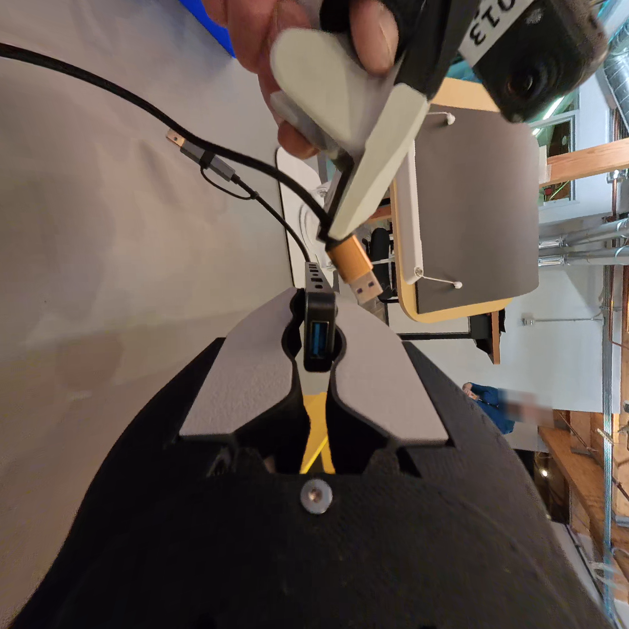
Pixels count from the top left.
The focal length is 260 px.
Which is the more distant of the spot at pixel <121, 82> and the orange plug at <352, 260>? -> I'd go with the spot at pixel <121, 82>.
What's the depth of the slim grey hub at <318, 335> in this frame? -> I'd say 0.090 meters.
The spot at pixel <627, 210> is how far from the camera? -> It's about 2.896 meters away.
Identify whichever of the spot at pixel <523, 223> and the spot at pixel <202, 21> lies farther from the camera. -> The spot at pixel <523, 223> is deeper.
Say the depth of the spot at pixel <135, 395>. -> It's 0.186 meters away.
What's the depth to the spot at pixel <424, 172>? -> Around 0.361 meters.
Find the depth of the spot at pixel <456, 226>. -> About 0.390 meters.
